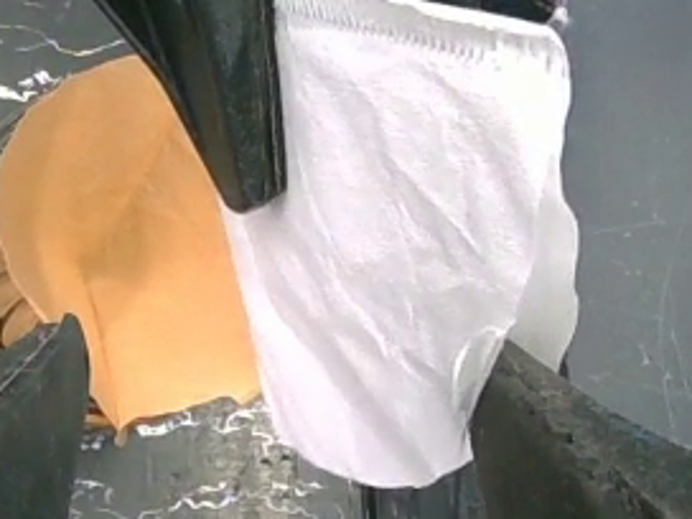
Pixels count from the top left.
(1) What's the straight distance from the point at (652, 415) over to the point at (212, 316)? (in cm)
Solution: Around 35.1 cm
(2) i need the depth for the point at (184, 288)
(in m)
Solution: Around 0.333 m
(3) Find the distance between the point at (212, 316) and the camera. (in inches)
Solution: Around 12.2 in
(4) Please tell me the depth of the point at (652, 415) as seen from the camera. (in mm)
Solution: Around 578 mm
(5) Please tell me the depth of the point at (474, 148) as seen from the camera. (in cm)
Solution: Around 13.4 cm
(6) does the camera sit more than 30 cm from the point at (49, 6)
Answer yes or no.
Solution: Yes
